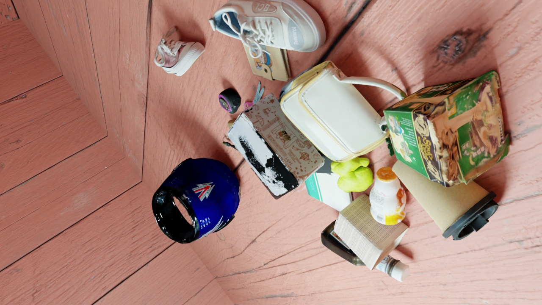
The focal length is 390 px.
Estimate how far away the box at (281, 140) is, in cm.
83.0
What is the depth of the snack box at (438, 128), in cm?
50.5
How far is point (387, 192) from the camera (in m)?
0.656
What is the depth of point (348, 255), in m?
0.816
